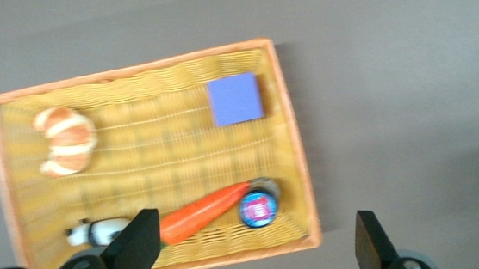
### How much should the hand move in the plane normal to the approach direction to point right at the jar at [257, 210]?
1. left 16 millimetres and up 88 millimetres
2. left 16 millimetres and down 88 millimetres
2

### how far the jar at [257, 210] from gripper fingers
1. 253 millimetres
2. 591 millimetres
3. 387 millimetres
1

